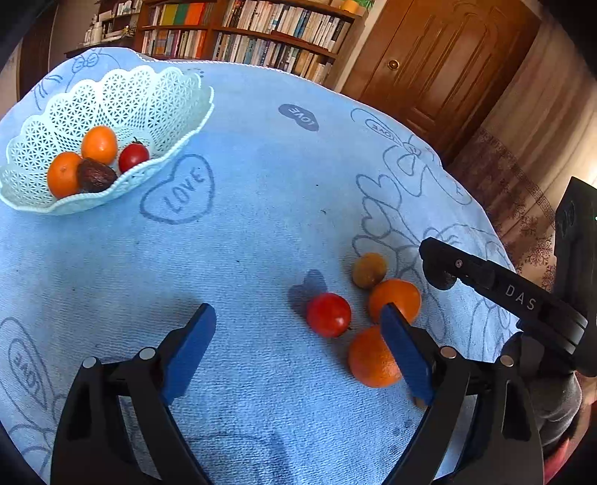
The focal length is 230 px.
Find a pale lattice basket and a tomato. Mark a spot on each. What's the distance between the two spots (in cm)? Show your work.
Pale lattice basket: pixel (168, 96), depth ~ 18.2 cm
Tomato: pixel (328, 314), depth ~ 12.6 cm
Gap across the image ~ 25.5 cm
Depth gap = 18.2 - 12.6 = 5.6 cm
Straight-line distance = sqrt(gap across the image**2 + depth gap**2) = sqrt(25.5**2 + 5.6**2) = 26.1 cm
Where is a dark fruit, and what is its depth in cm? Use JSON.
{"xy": [440, 280], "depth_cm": 15.4}
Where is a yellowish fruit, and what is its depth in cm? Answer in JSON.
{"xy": [369, 269], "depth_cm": 16.0}
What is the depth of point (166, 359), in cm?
6.6
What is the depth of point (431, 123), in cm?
107.7
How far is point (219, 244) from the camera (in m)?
0.150
